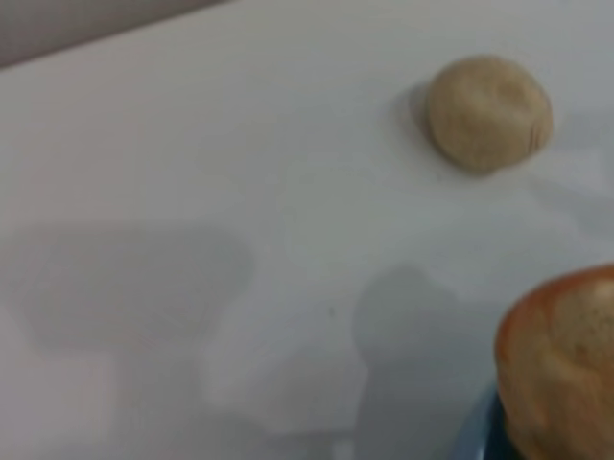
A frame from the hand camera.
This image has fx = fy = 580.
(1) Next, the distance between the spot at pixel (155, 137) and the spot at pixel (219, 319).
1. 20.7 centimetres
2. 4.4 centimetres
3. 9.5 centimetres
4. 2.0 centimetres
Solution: 3. 9.5 centimetres
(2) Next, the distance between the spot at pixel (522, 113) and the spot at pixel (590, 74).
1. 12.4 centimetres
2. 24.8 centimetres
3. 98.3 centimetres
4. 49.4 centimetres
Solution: 1. 12.4 centimetres
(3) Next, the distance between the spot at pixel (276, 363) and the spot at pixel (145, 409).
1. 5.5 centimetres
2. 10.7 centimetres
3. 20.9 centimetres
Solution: 1. 5.5 centimetres
